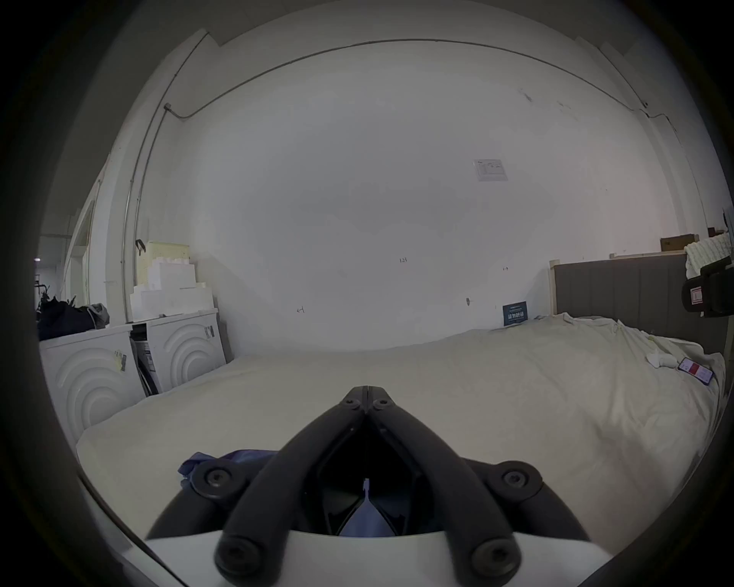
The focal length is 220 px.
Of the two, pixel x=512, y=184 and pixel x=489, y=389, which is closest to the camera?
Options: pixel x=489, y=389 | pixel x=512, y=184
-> pixel x=489, y=389
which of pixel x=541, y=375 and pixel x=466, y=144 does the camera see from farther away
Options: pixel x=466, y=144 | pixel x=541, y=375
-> pixel x=466, y=144
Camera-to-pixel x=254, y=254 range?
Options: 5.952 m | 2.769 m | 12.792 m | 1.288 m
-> 1.288 m
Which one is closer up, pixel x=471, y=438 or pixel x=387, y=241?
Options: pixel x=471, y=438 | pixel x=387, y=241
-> pixel x=471, y=438
